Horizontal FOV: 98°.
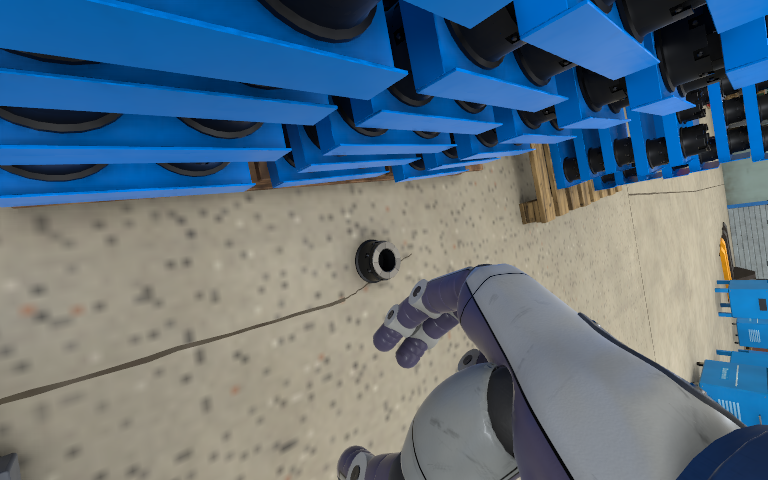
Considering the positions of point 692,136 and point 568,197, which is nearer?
point 692,136

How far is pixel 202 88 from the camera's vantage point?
250 mm

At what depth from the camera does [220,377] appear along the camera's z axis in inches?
24.43

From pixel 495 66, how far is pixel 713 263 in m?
8.11

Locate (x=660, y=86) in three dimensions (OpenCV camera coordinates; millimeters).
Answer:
(367, -203, 446)

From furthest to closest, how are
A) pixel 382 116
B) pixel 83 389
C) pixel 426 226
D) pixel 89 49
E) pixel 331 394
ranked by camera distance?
pixel 426 226 > pixel 331 394 > pixel 83 389 > pixel 382 116 > pixel 89 49

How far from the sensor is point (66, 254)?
0.50 m

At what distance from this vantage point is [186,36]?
15.7 centimetres

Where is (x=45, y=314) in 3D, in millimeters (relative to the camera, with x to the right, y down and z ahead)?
(-482, 106, 480)

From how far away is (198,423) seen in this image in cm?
59.1

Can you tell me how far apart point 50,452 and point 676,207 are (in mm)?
5343

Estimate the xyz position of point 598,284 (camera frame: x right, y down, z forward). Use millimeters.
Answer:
(1271, 264, 1995)

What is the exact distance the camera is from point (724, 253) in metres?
6.69

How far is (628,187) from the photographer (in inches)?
104.10

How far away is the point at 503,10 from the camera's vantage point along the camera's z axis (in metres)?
0.28

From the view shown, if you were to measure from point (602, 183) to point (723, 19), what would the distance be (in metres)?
1.69

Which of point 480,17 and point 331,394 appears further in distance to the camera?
point 331,394

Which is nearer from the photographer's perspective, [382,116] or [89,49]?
[89,49]

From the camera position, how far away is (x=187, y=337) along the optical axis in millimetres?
592

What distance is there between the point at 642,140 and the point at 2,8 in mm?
1567

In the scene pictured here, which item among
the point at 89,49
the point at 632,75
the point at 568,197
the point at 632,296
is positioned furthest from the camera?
the point at 632,296

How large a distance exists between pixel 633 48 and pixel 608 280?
2190 mm

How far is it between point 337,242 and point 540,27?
0.63 metres
